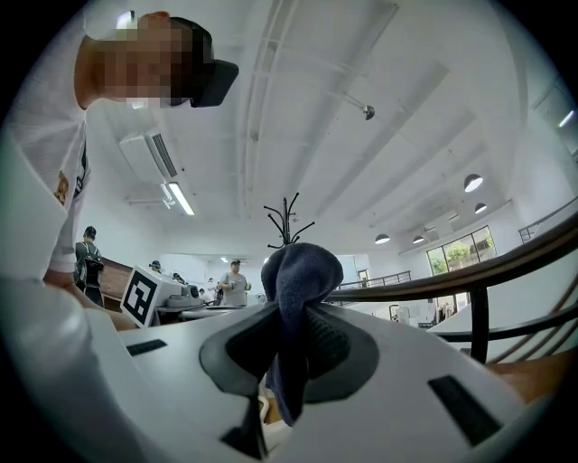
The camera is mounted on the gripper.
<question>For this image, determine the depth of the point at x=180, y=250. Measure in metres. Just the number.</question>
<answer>4.363</answer>
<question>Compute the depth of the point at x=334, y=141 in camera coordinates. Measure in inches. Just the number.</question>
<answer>115.1</answer>
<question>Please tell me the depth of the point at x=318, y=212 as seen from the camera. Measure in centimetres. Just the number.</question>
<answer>550.5</answer>
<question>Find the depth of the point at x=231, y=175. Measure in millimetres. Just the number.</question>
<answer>3476</answer>
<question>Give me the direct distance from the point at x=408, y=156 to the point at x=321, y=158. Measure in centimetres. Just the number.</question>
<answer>270.7</answer>
